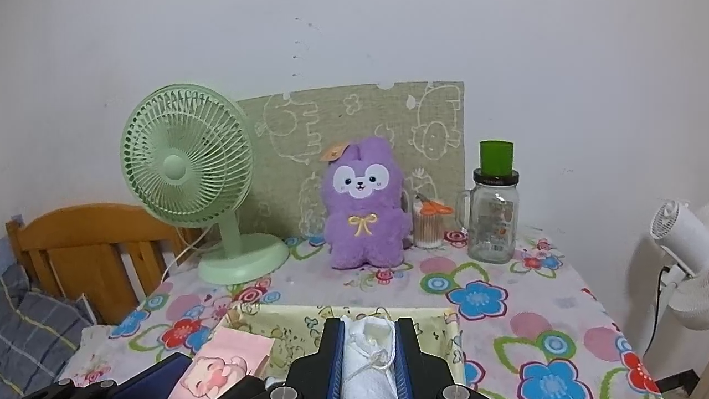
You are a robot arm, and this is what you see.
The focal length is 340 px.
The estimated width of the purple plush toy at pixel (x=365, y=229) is 11.9 cm.
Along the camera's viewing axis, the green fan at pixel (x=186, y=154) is 39.5 cm out.
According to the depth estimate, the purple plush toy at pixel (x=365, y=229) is 51.7 cm from the camera.
